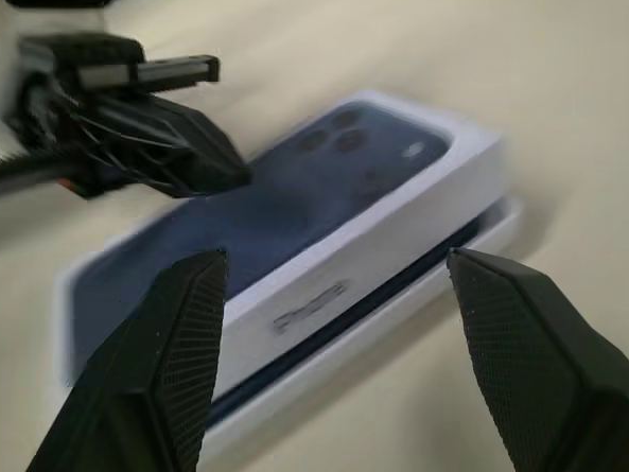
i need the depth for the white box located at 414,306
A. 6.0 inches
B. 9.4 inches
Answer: A
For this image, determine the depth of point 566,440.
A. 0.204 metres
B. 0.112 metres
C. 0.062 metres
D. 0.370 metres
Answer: C
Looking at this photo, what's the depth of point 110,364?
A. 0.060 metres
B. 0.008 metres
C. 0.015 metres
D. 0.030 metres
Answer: A
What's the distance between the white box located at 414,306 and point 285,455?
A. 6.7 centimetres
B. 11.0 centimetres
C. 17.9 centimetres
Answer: A
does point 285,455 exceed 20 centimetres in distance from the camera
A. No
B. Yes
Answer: A
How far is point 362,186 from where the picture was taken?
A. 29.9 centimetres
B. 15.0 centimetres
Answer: B
